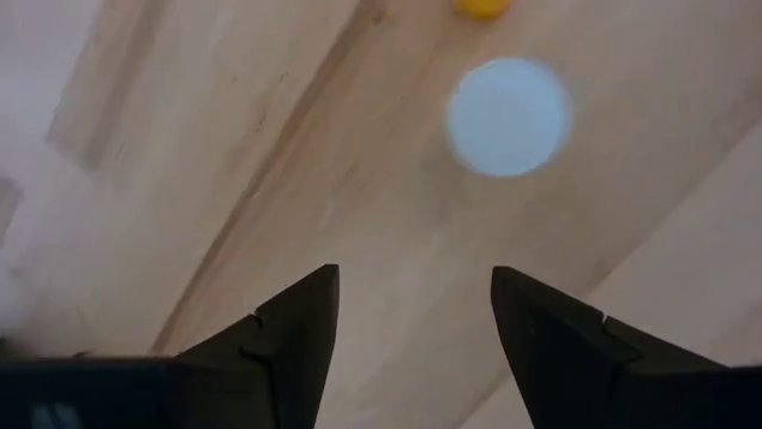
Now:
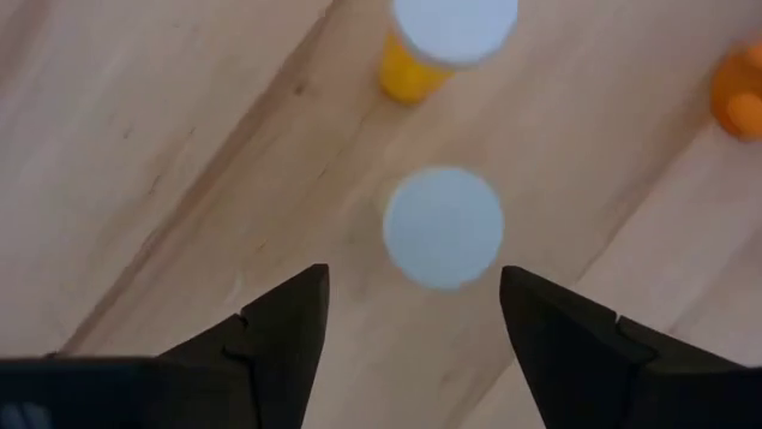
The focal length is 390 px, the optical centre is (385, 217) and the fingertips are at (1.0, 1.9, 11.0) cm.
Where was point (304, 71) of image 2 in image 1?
[379, 1]
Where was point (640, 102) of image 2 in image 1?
out of view
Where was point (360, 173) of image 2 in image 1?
[439, 94]
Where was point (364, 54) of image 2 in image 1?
out of view
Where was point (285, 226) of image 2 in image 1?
[370, 150]
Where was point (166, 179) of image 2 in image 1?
[268, 115]
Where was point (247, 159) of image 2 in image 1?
[335, 90]
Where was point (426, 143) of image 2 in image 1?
[507, 58]
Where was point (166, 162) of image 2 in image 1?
[268, 100]
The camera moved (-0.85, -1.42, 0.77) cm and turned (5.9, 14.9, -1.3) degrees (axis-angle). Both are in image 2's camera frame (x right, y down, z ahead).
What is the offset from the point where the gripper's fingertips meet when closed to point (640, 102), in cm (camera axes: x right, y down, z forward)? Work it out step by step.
Same point in image 1: out of view, so can't triangulate
Estimated depth ≈ 15.1 cm
Right of the camera = (x - centre x) × depth / focal length = (640 - 385) × 15.1 / 390 = 9.9 cm
Down from the camera = (y - centre y) × depth / focal length = (102 - 217) × 15.1 / 390 = -4.5 cm
Offset = (right, down, depth) - fingertips = (9.9, -4.5, 15.1) - (1.0, 1.9, 11.0) = (8.9, -6.4, 4.1) cm
Is that point where the fingertips would close? no
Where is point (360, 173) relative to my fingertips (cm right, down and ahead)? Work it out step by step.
Same point in image 1: (439, 94)
Lens distortion: small
Corrected for the turn = (439, 94) rotated by (-5.9, -14.9, 1.3) degrees = (339, 137)
Disparity in y = 137 - 173 = -36 px
Pixels from centre = 137 - 217 = -80 px
Depth = (focal length × move down - pixels from centre × move ahead) / disparity = (390 × (-1.42) - (-80) × 0.77) / (-36) = (-553.8 - (-61.6)) / (-36) = -492.2 / (-36) = 13.7 cm
Right of the camera = (x - centre x) × depth / focal length = (360 - 385) × 13.7 / 390 = -0.9 cm
Down from the camera = (y - centre y) × depth / focal length = (173 - 217) × 13.7 / 390 = -1.5 cm
Offset = (right, down, depth) - fingertips = (-0.9, -1.5, 13.7) - (1.0, 1.9, 11.0) = (-1.9, -3.4, 2.7) cm
Is that point where the fingertips would close? no
